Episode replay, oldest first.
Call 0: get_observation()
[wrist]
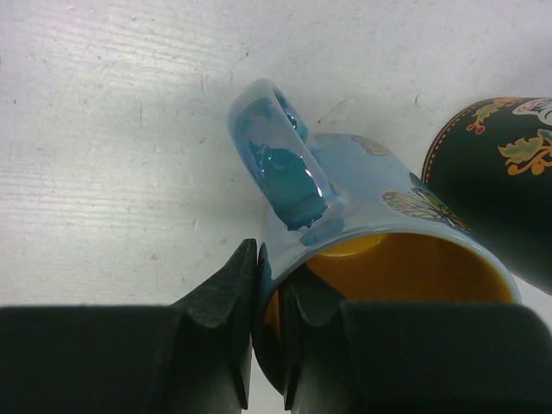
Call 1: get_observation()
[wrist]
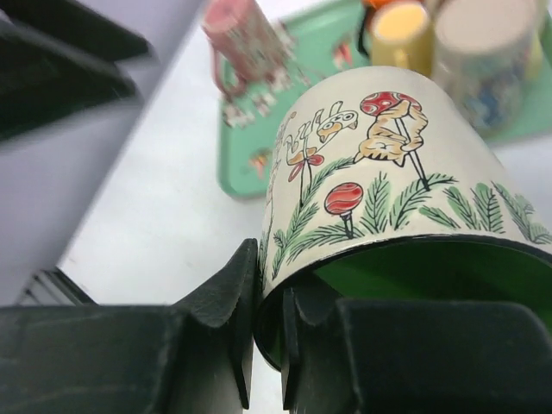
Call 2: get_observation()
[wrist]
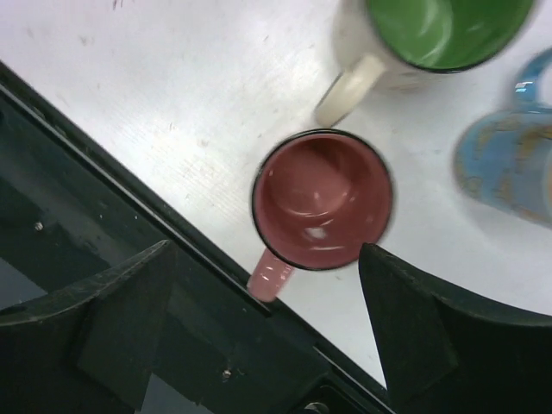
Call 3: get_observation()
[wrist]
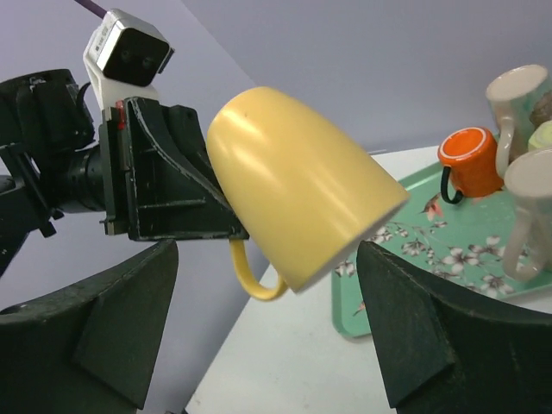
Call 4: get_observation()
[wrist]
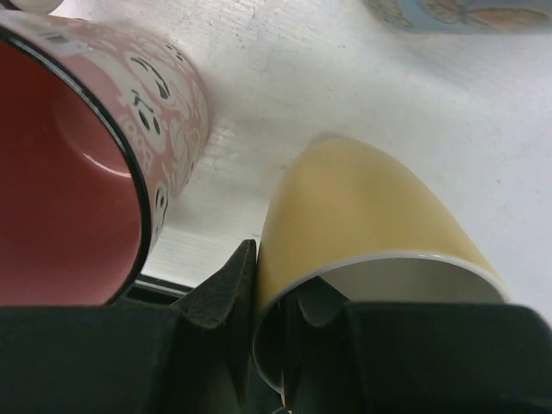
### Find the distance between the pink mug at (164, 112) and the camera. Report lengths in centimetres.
I'd say 10.8 centimetres.

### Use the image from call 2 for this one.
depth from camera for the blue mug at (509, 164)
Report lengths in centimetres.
I'd estimate 23.0 centimetres.

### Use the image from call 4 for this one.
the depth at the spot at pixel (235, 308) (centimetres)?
Looks like 7.4 centimetres.

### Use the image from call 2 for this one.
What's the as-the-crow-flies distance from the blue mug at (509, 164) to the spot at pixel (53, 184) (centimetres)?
Roughly 38.7 centimetres in a straight line.

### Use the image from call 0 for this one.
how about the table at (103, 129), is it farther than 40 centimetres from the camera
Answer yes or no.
no

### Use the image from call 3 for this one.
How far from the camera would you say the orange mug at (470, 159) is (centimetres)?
It's roughly 51.4 centimetres from the lens.

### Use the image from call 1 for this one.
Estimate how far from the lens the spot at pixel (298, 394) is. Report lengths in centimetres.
Close to 7.1 centimetres.

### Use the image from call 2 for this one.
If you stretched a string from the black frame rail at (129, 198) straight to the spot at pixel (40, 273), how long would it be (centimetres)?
My estimate is 12.6 centimetres.

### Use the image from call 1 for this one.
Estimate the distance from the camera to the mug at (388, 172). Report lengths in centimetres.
9.5 centimetres from the camera.

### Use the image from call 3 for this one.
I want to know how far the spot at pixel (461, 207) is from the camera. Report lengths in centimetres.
Estimated at 56.5 centimetres.

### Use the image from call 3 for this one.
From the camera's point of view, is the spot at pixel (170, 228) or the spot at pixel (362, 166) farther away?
The spot at pixel (170, 228), it's more distant.

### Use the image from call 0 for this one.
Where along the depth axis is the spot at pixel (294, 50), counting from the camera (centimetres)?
Its depth is about 19.0 centimetres.

